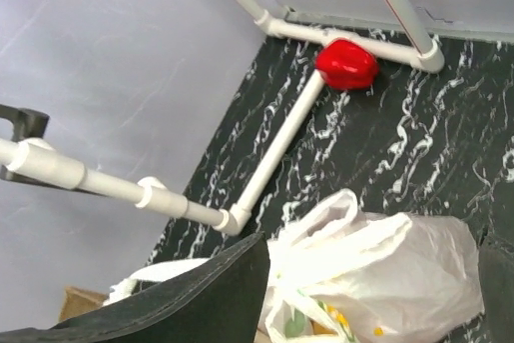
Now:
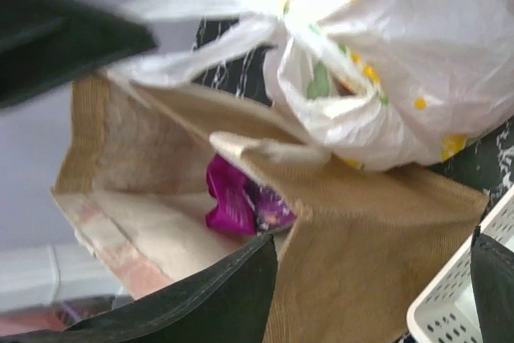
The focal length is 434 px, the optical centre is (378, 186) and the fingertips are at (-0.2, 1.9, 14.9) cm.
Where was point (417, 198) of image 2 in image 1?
out of view
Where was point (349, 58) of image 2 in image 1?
[326, 310]
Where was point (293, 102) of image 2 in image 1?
out of view
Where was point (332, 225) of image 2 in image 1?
out of view
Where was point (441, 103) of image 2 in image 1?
[395, 332]
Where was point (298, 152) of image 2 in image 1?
out of view
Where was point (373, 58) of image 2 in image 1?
[343, 305]
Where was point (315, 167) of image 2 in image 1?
out of view
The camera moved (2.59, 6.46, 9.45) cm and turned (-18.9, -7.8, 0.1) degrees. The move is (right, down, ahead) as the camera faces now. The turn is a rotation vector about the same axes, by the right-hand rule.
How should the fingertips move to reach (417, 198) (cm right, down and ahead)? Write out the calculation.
In image 1: out of view, so can't triangulate
Depth ≈ 38.8 cm
Right of the camera = (x - centre x) · depth / focal length = (417 - 378) · 38.8 / 434 = 3.5 cm
Down from the camera = (y - centre y) · depth / focal length = (198 - 186) · 38.8 / 434 = 1.1 cm
Offset = (right, down, depth) - fingertips = (3.5, 1.1, 38.8) - (-0.2, 1.9, 14.9) = (3.7, -0.8, 23.9) cm
Between the fingers? no
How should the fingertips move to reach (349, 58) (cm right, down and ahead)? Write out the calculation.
In image 1: (326, 310)
Lens distortion: small
With the camera's turn undone = (326, 310) rotated by (18.9, 7.8, -0.1) degrees = (387, 163)
Shift in y = 163 - 58 = 105 px
Pixels from centre = 163 - 186 = -23 px
Depth = (focal length · move down - pixels from centre · move ahead) / shift = (434 · 6.46 - (-23) · 9.45) / 105 = (2803.64 - (-217.35)) / 105 = 3020.99 / 105 = 28.8 cm
Right of the camera = (x - centre x) · depth / focal length = (349 - 378) · 28.8 / 434 = -1.9 cm
Down from the camera = (y - centre y) · depth / focal length = (58 - 186) · 28.8 / 434 = -8.5 cm
Offset = (right, down, depth) - fingertips = (-1.9, -8.5, 28.8) - (-0.2, 1.9, 14.9) = (-1.7, -10.4, 13.9) cm
Between the fingers? no
